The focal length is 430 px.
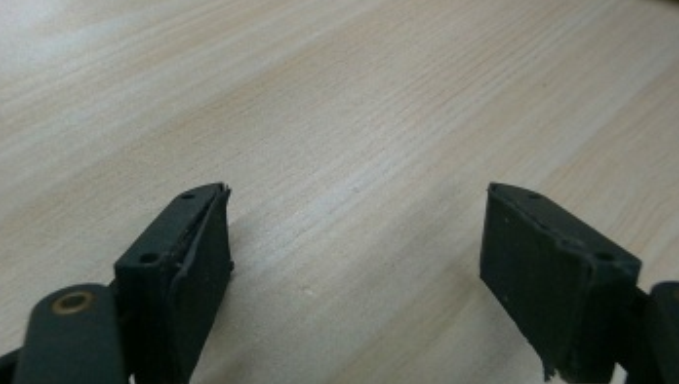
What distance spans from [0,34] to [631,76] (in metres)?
0.21

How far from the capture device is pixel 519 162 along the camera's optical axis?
0.424 ft

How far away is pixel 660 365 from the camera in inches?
2.18

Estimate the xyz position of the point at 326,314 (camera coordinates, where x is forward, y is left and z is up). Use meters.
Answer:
(0.105, 0.003, -0.030)

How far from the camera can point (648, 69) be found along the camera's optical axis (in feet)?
0.49

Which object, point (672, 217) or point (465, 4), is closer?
point (672, 217)

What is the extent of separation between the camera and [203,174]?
0.12 m

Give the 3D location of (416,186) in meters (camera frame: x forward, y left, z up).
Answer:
(0.122, -0.022, 0.002)

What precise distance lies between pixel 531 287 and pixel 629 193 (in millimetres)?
74

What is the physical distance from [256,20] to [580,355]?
0.13 metres

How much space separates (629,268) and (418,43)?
0.339 ft

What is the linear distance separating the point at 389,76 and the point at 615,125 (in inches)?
2.95

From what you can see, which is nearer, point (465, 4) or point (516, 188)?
point (516, 188)

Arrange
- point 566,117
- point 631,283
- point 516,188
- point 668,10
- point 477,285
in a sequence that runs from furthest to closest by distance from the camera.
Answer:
point 668,10 → point 566,117 → point 477,285 → point 516,188 → point 631,283

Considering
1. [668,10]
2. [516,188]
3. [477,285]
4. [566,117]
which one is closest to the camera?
[516,188]

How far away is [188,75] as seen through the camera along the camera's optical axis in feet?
0.42

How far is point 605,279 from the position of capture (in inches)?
2.51

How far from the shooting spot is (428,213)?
119mm

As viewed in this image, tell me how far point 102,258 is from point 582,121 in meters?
0.15

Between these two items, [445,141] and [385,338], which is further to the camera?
[445,141]

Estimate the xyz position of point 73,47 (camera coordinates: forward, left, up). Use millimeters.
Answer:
(128, 84, 45)

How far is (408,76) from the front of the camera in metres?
0.14

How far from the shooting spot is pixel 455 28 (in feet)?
0.49
